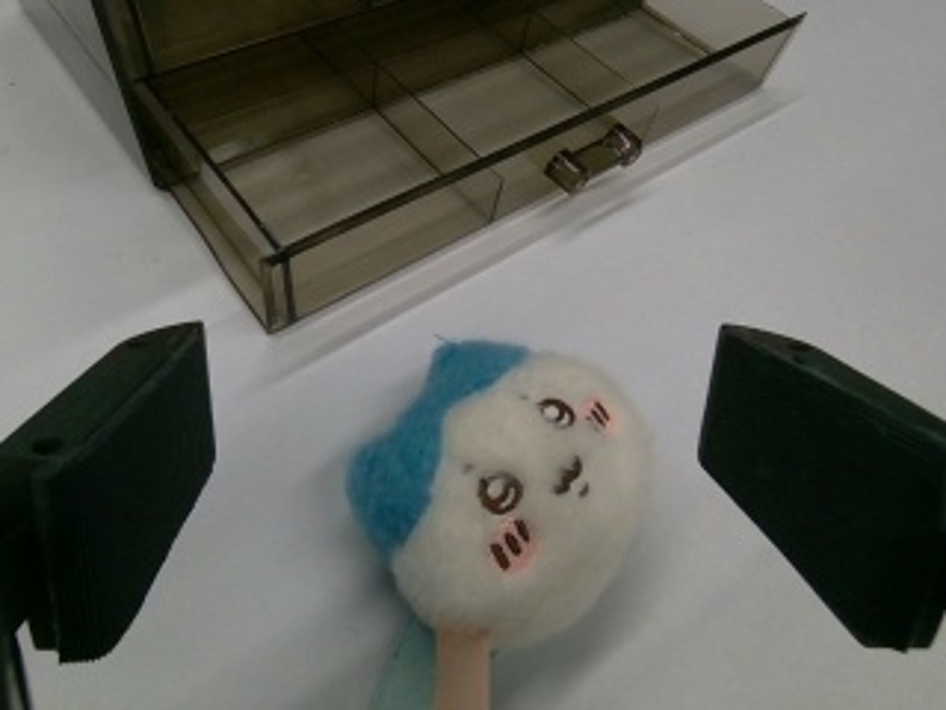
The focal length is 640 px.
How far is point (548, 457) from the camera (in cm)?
12.1
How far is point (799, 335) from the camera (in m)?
0.19
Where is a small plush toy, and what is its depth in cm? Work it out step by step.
Position in the image: (498, 486)
Endpoints: (415, 607), (597, 370)
Apparent span = sqrt((597 - 415)**2 + (607 - 370)**2) = 299 px
Physical span ~ 6.1 cm
Depth = focal length * physical span / apparent span = 640 * 6.1 / 299 = 13.1 cm
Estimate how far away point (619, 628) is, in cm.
13.9
